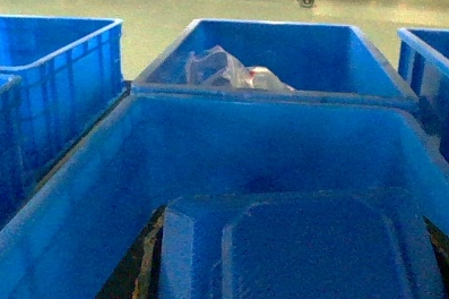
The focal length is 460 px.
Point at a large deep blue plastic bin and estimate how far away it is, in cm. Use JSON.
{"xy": [347, 59], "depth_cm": 92.8}
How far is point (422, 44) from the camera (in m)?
0.796
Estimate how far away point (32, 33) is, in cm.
101.2
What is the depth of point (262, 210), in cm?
7.3
